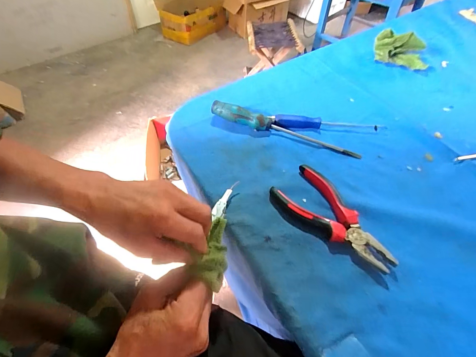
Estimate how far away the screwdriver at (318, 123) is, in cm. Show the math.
Edge pixels: (272, 120), (385, 127)
Physical span across the view ≈ 19.5 cm
Span in the image = √((385 - 272)² + (127 - 120)²) = 113 px
Focal length ≈ 270 px
Depth = focal length × physical span / span in the image = 270 × 19.5 / 113 = 46.6 cm
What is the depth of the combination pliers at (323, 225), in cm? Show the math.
Edge pixels: (299, 166), (397, 264)
Physical span across the view ≈ 17.8 cm
Span in the image = √((397 - 299)² + (264 - 166)²) = 139 px
Depth = focal length × physical span / span in the image = 270 × 17.8 / 139 = 34.6 cm
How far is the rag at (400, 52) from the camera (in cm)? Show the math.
Edge pixels: (373, 48), (425, 48)
Physical span across the view ≈ 11.1 cm
Span in the image = 425 - 373 = 52 px
Depth = focal length × physical span / span in the image = 270 × 11.1 / 52 = 57.6 cm
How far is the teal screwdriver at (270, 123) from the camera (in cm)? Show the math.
Edge pixels: (211, 105), (360, 155)
Physical span across the view ≈ 26.5 cm
Span in the image = √((360 - 211)² + (155 - 105)²) = 157 px
Depth = focal length × physical span / span in the image = 270 × 26.5 / 157 = 45.6 cm
